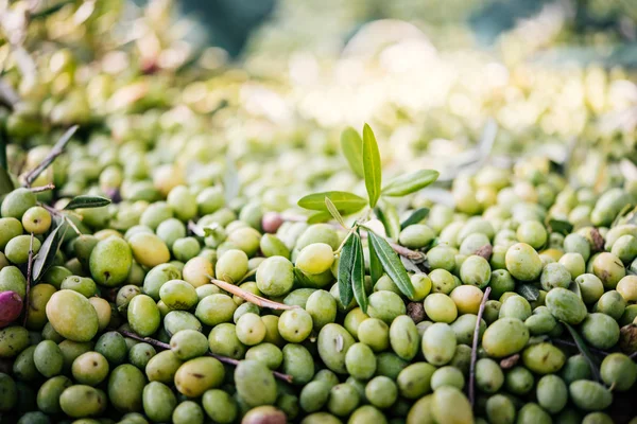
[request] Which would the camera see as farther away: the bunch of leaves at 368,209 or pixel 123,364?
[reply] the bunch of leaves at 368,209
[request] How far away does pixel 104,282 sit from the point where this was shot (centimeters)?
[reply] approximately 29.1 cm
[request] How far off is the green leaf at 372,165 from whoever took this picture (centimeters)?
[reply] approximately 30.1 cm
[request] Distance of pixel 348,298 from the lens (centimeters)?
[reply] approximately 27.2 cm
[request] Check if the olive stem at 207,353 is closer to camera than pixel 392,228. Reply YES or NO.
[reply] YES
